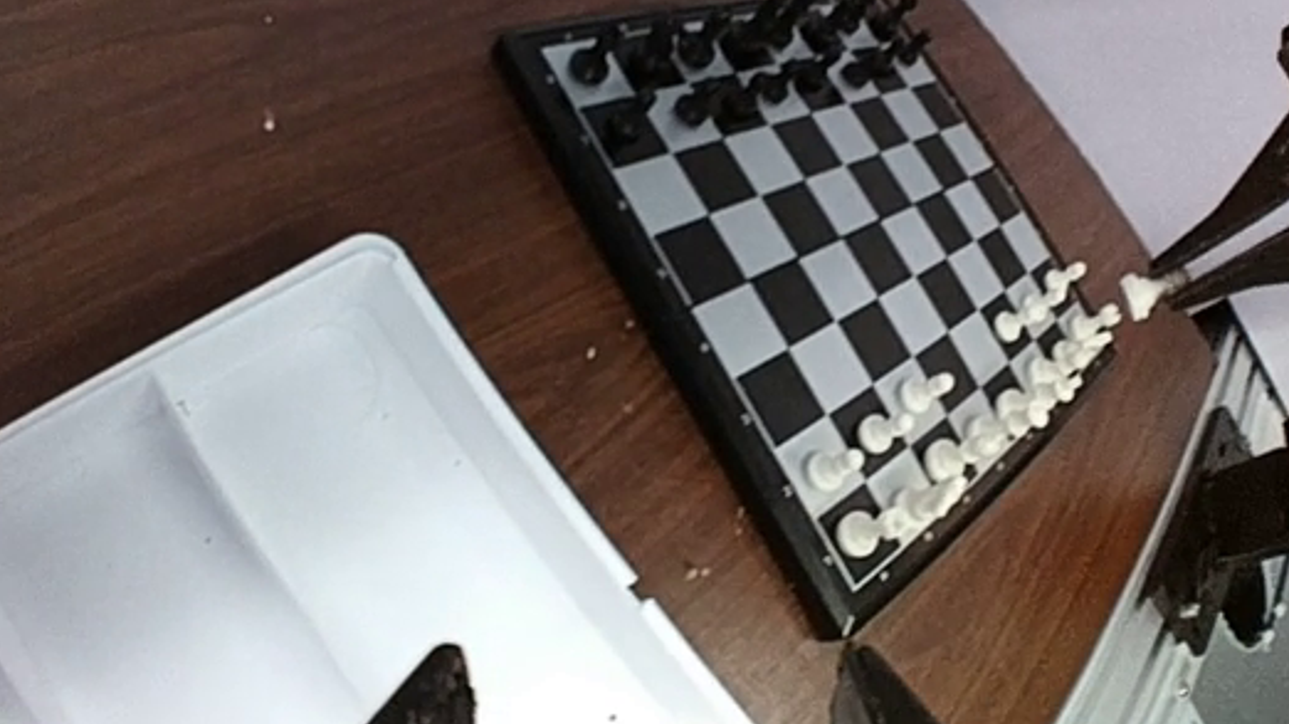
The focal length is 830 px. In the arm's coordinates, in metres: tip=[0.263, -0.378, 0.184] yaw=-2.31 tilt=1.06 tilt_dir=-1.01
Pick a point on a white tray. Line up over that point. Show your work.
White tray: at (139, 609)
Spot straight below the gripper: (412, 700)
Gap right in the image: about -0.086 m
Gap up in the image: about 0.012 m
Image right, in the arm's axes = (cos(yaw), sin(yaw)) = (cos(-2.31), sin(-2.31)) = (-0.674, -0.739)
Image up, in the arm's axes = (-sin(yaw), cos(yaw)) = (0.739, -0.674)
Move = gap right * image right + gap up * image up = -0.086 * (-0.674, -0.739) + 0.012 * (0.739, -0.674) = (0.067, 0.055) m
Goal = tip + move = (0.263, -0.378) + (0.067, 0.055) = (0.330, -0.323) m
Length of the move = sqrt(0.067^2 + 0.055^2) = 0.087 m
Lined up to begin with (within 0.02 m)? 0.087 >= 0.02, so no
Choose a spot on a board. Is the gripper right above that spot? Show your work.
Board: at (813, 250)
Spot straight below the gripper: (412, 700)
Gap right in the image: about 0.149 m
Gap up in the image: about 0.194 m
Image right, in the arm's axes = (cos(yaw), sin(yaw)) = (cos(-2.31), sin(-2.31)) = (-0.674, -0.739)
Image up, in the arm's axes = (-sin(yaw), cos(yaw)) = (0.739, -0.674)
Move = gap right * image right + gap up * image up = 0.149 * (-0.674, -0.739) + 0.194 * (0.739, -0.674) = (0.043, -0.241) m
Goal = tip + move = (0.263, -0.378) + (0.043, -0.241) = (0.306, -0.619) m
Length of the move = sqrt(0.043^2 + (-0.241)^2) = 0.245 m
Lined up (within 0.02 m)? 0.245 >= 0.02, so no
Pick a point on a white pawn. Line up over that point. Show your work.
White pawn: at (830, 473)
Spot straight below the gripper: (412, 700)
Gap right in the image: about 0.144 m
Gap up in the image: about 0.090 m
Image right, in the arm's axes = (cos(yaw), sin(yaw)) = (cos(-2.31), sin(-2.31)) = (-0.674, -0.739)
Image up, in the arm's axes = (-sin(yaw), cos(yaw)) = (0.739, -0.674)
Move = gap right * image right + gap up * image up = 0.144 * (-0.674, -0.739) + 0.090 * (0.739, -0.674) = (-0.031, -0.167) m
Goal = tip + move = (0.263, -0.378) + (-0.031, -0.167) = (0.232, -0.545) m
Length of the move = sqrt((-0.031)^2 + (-0.167)^2) = 0.170 m
Lined up to begin with (within 0.02 m)? 0.170 >= 0.02, so no
